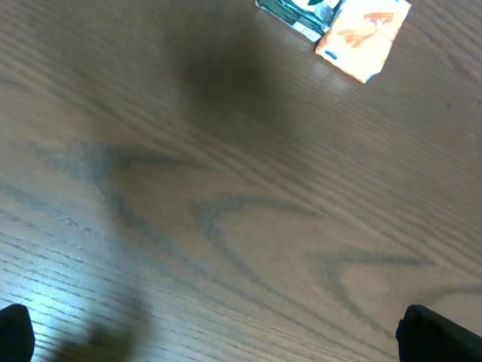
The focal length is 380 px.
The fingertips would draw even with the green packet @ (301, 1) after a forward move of 0.256 m.
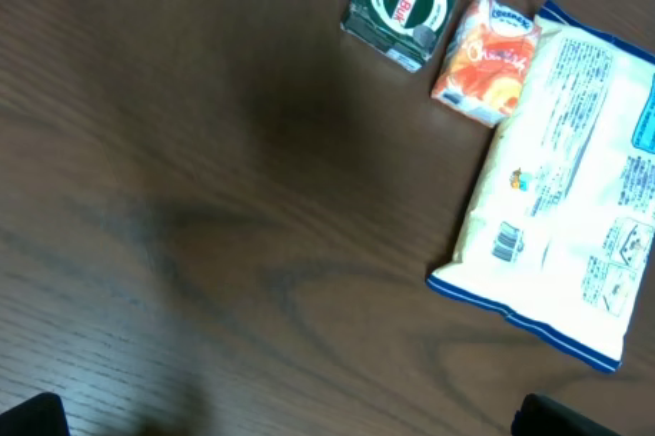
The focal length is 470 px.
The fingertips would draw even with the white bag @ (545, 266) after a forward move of 0.191 m.
